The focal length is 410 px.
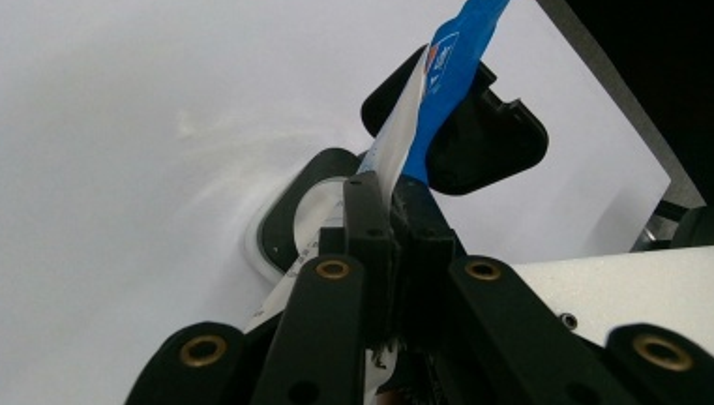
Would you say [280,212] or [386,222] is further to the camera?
[280,212]

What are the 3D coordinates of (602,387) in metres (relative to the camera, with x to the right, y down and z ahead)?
(0.029, 0.022, 0.050)

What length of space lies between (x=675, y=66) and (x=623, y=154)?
1.585 feet

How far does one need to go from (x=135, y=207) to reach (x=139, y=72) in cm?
9.1

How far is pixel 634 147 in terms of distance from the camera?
45.3 centimetres

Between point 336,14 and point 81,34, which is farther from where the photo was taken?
point 336,14

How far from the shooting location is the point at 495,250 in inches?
14.06

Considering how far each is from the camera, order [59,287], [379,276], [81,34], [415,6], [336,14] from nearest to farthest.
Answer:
[379,276] < [59,287] < [81,34] < [336,14] < [415,6]

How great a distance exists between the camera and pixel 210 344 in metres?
0.060

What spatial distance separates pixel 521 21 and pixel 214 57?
30.9 centimetres

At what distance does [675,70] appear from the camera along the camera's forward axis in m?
0.768

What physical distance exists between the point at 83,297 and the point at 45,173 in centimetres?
7.7

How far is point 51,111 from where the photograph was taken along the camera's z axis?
0.238 meters

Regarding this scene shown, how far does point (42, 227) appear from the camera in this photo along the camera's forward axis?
8.92 inches

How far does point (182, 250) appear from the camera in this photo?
0.256m

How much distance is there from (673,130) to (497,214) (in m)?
0.702

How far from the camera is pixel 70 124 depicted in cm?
24.1

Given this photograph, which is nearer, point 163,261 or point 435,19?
point 163,261

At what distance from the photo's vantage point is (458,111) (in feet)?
0.593

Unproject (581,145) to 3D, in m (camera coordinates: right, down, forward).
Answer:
(0.228, -0.058, 0.421)

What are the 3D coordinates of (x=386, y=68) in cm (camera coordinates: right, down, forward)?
(2.5, -11.3, 34.3)

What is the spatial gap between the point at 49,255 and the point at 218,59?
16.6cm

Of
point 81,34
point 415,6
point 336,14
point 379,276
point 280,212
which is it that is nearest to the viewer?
point 379,276
